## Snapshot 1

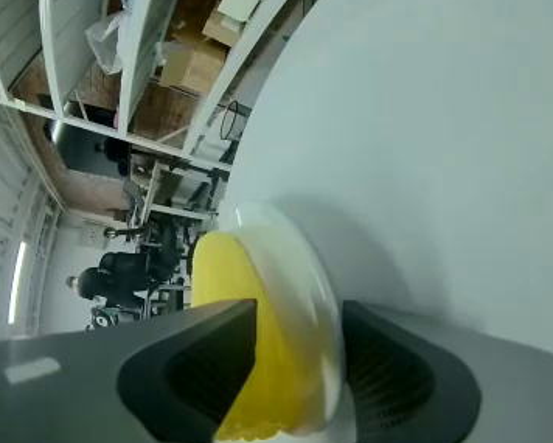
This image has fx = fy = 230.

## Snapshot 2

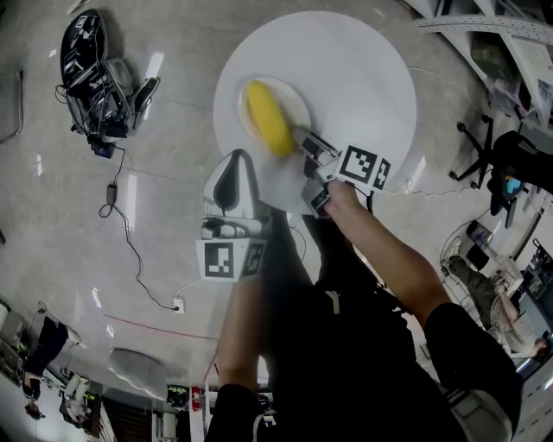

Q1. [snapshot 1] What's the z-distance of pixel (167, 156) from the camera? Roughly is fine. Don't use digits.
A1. two thousand one hundred thirteen millimetres

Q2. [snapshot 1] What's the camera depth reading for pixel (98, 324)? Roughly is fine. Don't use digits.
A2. two thousand one hundred seventy-seven millimetres

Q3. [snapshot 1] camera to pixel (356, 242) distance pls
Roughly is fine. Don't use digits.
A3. one hundred fifteen millimetres

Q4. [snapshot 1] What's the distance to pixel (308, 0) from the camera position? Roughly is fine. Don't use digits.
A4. eight hundred ninety-nine millimetres

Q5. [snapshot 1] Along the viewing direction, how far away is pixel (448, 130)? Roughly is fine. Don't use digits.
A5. seventy-eight millimetres

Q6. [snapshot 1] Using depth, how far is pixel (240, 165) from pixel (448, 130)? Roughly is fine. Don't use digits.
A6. two hundred fifteen millimetres

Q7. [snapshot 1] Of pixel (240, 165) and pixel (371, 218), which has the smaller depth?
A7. pixel (371, 218)

